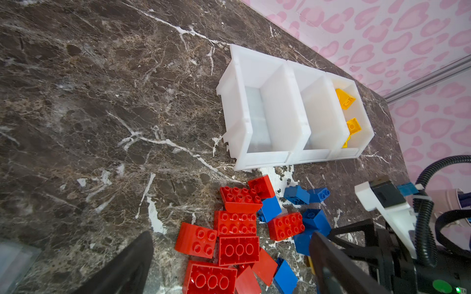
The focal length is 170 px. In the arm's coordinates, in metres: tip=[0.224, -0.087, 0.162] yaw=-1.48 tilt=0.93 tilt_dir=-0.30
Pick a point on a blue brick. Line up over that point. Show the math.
Blue brick: at (319, 194)
Going straight down, the gripper lands at: (177, 225)
Offset right in the image ≈ 0.246 m
Offset up in the image ≈ 0.045 m
Image right, in the arm's axes = (cos(yaw), sin(yaw)) = (cos(-1.48), sin(-1.48)) = (0.091, -0.996)
Image up, in the arm's axes = (-sin(yaw), cos(yaw)) = (0.996, 0.091)
Move = offset right · image right + offset up · image up = 0.246 · (0.091, -0.996) + 0.045 · (0.996, 0.091) = (0.067, -0.241) m
New position = tip + move = (0.224, -0.087) + (0.067, -0.241) = (0.291, -0.328) m
Length of the move = √(0.067² + (-0.241)²) = 0.250 m
Already lined up (within 0.02 m)? 0.250 ≥ 0.02, so no
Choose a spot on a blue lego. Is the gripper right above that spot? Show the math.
Blue lego: at (270, 209)
Going straight down, the gripper lands at: (177, 225)
Offset right in the image ≈ 0.147 m
Offset up in the image ≈ 0.019 m
Image right, in the arm's axes = (cos(yaw), sin(yaw)) = (cos(-1.48), sin(-1.48)) = (0.091, -0.996)
Image up, in the arm's axes = (-sin(yaw), cos(yaw)) = (0.996, 0.091)
Move = offset right · image right + offset up · image up = 0.147 · (0.091, -0.996) + 0.019 · (0.996, 0.091) = (0.032, -0.145) m
New position = tip + move = (0.224, -0.087) + (0.032, -0.145) = (0.256, -0.232) m
Length of the move = √(0.032² + (-0.145)²) = 0.148 m
Lined up (within 0.02 m)? 0.148 ≥ 0.02, so no
